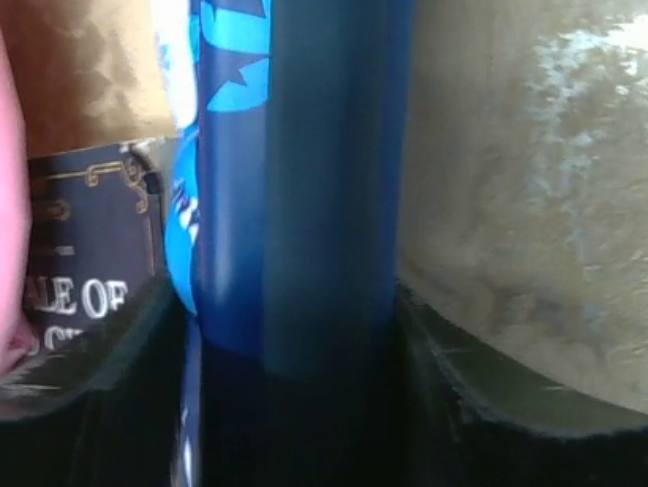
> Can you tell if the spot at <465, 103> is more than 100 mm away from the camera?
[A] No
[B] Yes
[B] Yes
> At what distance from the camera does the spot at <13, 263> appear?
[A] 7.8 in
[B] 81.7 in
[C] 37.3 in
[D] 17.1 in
[A] 7.8 in
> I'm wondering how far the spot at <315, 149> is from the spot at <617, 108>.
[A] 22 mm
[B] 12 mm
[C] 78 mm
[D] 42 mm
[C] 78 mm
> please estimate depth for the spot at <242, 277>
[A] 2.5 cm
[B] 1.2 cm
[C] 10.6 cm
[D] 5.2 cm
[C] 10.6 cm
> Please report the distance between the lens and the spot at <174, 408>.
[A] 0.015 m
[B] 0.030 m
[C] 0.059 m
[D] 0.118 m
[D] 0.118 m
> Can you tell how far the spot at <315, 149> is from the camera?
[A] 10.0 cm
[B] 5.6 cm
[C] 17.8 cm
[A] 10.0 cm
